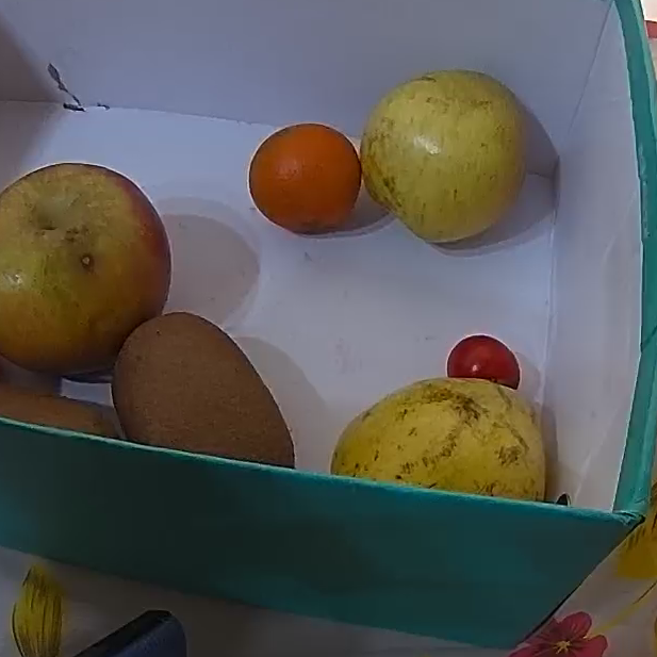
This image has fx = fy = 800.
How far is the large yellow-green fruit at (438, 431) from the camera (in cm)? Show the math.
True size ≈ 5.2 cm
Endpoints: (352, 422), (543, 444)
Size in pixels = sqrt((543 - 352)^2 + (444 - 422)^2) = 192 px
Depth = focal length * true size / size in pixels = 800 * 5.2 / 192 = 21.7 cm
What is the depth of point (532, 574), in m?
0.169
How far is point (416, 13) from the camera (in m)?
0.262
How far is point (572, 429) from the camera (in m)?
0.224
